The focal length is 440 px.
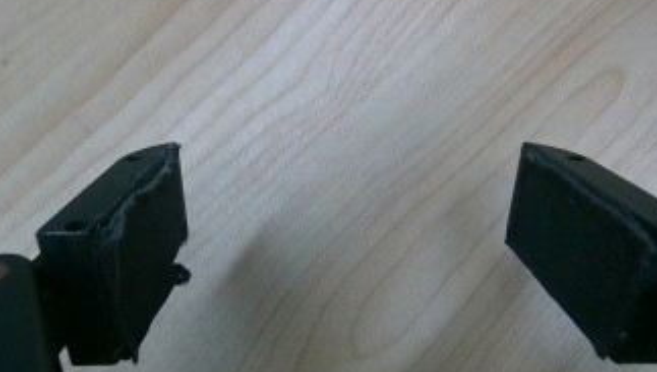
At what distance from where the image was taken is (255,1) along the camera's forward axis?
144 millimetres

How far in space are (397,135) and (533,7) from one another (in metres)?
0.060

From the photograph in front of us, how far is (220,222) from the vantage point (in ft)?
0.387

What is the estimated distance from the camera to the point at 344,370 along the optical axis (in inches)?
4.04

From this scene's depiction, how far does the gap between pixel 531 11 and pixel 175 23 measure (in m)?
0.112

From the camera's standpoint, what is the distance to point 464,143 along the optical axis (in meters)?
0.120

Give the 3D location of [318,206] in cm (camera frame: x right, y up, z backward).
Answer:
(-0.3, -0.5, -11.7)

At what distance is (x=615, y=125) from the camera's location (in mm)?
118

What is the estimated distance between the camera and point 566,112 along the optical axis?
0.120 m

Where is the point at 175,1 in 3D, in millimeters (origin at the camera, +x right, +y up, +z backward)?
(-52, 63, -147)

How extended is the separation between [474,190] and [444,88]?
0.103 feet

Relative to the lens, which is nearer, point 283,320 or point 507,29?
point 283,320

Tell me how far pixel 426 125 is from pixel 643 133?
56mm

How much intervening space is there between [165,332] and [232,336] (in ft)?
0.057

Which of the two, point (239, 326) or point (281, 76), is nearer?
point (239, 326)

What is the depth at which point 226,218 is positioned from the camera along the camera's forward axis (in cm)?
11.8

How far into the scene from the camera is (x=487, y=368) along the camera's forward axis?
10.0cm

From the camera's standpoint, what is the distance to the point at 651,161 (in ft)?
0.372

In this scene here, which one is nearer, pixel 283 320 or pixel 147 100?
pixel 283 320

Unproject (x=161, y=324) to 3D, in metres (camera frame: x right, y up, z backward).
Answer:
(-0.042, -0.035, -0.110)

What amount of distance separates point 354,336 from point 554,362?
45 millimetres
